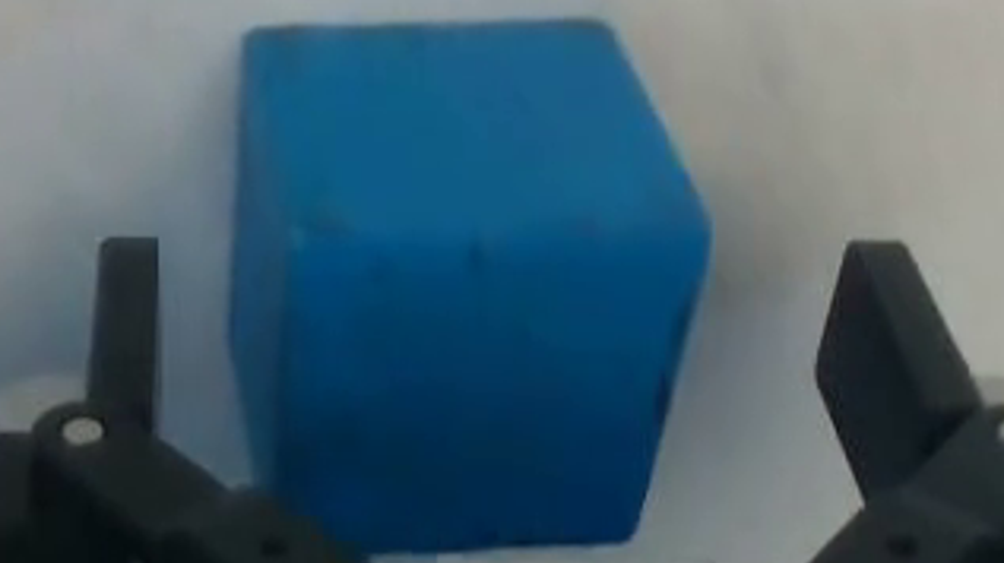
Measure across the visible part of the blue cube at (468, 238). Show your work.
Physical size ≈ 6.7 cm
Edge pixels: (463, 25), (476, 547)
Size in the image = √((476 - 463)² + (547 - 25)²) = 522 px
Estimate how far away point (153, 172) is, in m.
0.260
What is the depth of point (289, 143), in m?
0.225
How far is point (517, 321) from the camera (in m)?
0.221
